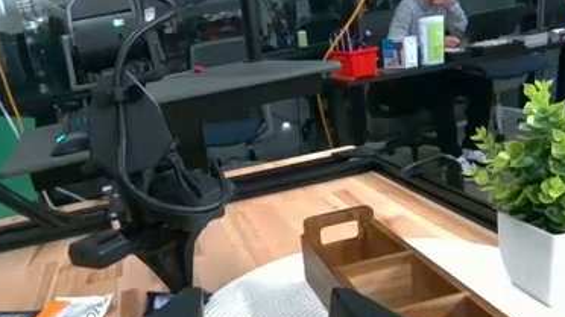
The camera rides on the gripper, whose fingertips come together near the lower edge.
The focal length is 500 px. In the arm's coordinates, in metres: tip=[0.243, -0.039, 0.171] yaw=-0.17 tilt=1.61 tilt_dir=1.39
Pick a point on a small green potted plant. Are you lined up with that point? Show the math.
Small green potted plant: at (564, 178)
Going straight down, the gripper lands: below the image
Gap right in the image ≈ 0.221 m
Gap up in the image ≈ 0.248 m
Image right, in the arm's axes = (cos(yaw), sin(yaw)) = (cos(-0.17), sin(-0.17)) = (0.986, -0.169)
Image up, in the arm's axes = (-sin(yaw), cos(yaw)) = (0.169, 0.986)
Move = gap right · image right + gap up · image up = 0.221 · (0.986, -0.169) + 0.248 · (0.169, 0.986) = (0.260, 0.207) m
Goal = tip + move = (0.243, -0.039) + (0.260, 0.207) = (0.503, 0.168) m
Length of the move = √(0.260² + 0.207²) = 0.332 m
Lined up (within 0.02 m)? 0.332 ≥ 0.02, so no
